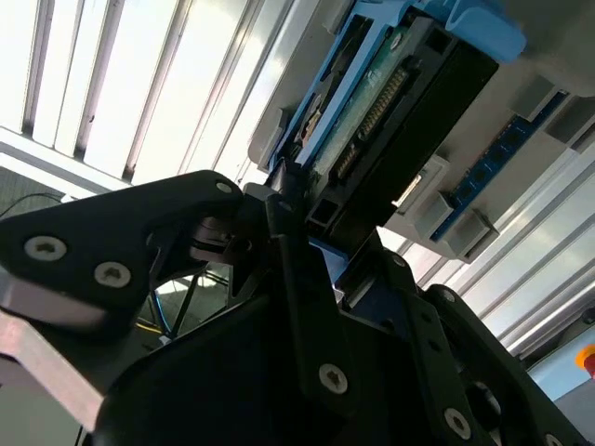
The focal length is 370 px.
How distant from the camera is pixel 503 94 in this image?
251 mm

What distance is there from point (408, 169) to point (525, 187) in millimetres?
238

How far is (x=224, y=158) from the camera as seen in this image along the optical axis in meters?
0.29

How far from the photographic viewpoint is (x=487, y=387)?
95mm

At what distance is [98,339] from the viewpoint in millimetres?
64

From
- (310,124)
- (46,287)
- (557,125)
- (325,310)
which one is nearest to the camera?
(46,287)

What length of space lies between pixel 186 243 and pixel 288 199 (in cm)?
3.8

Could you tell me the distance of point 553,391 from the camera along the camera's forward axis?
377 mm

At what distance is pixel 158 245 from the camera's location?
92 millimetres

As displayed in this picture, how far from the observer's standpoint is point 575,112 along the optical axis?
247 millimetres

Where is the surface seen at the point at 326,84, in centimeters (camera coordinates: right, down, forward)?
(1.5, -6.6, 17.7)

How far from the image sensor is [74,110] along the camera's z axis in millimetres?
276

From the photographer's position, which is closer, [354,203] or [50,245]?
[50,245]

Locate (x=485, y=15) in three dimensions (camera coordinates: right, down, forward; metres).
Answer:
(0.045, -0.049, 0.086)

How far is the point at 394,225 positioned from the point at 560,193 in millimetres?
137

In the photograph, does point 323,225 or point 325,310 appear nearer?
point 325,310

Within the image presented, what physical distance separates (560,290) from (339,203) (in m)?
0.35

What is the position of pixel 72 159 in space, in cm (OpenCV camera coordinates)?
(-18.0, -5.0, 29.5)

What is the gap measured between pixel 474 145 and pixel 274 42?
0.16m

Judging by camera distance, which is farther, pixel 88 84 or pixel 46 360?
pixel 88 84

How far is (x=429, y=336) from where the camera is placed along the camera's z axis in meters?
0.09

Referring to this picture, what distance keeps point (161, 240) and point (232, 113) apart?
20.1 cm

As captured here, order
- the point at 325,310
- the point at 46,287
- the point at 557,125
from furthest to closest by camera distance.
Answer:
the point at 557,125 → the point at 325,310 → the point at 46,287
